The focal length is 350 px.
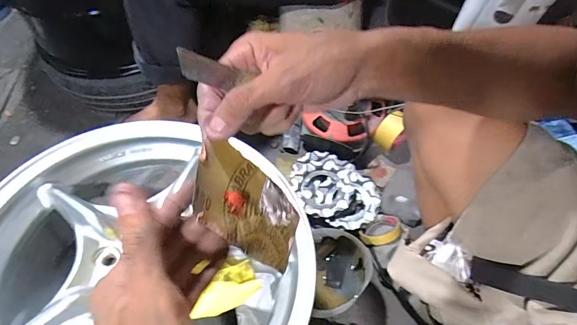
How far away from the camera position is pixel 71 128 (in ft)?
3.071

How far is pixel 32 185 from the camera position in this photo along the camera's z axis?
0.459 meters

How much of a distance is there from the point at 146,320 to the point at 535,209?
1.298 ft

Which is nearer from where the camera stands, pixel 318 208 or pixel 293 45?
pixel 293 45

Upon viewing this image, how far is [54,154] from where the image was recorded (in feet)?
1.545

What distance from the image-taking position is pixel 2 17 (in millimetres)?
1129

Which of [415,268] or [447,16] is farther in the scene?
[447,16]

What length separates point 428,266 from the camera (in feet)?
1.563

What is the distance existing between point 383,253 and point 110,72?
2.461ft

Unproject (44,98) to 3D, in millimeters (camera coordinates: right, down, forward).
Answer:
(-693, -181, 999)

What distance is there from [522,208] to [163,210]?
1.214ft

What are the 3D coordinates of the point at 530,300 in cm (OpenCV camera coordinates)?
(24.7, 14.1, 35.9)

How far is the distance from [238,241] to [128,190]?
0.296ft

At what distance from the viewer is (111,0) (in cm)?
70.5

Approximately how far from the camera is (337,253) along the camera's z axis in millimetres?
722

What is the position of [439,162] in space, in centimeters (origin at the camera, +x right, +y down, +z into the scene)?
(18.0, 0.0, 41.9)

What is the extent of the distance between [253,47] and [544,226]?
1.166 ft

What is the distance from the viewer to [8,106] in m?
1.005

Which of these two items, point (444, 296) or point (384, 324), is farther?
point (384, 324)

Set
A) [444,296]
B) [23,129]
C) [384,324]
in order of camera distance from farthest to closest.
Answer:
[23,129] > [384,324] > [444,296]

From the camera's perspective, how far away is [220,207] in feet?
0.779

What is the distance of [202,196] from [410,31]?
0.678 ft

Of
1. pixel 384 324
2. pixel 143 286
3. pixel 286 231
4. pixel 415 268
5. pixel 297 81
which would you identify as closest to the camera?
pixel 143 286
